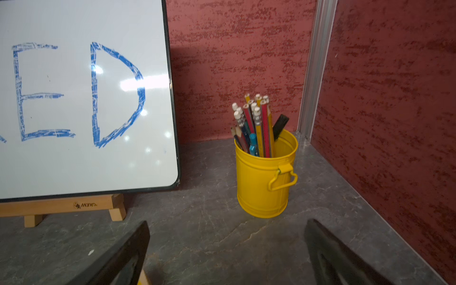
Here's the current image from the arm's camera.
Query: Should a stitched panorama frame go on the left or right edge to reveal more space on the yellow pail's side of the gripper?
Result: right
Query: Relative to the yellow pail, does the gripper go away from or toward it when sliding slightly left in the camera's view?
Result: away from
